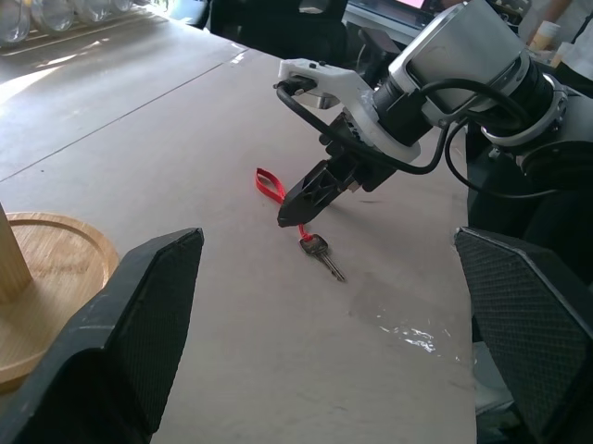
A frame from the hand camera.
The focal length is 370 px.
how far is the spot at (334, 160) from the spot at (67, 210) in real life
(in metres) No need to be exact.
Close to 0.21 metres.
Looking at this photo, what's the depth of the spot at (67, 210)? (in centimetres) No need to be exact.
Approximately 28 centimetres.
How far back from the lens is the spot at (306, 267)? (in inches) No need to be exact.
The depth is 11 inches.
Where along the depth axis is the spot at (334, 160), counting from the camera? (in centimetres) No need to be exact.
Depth: 28 centimetres.
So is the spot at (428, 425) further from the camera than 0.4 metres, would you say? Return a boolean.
false
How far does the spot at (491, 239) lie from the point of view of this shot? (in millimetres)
I'd estimate 85 millimetres.
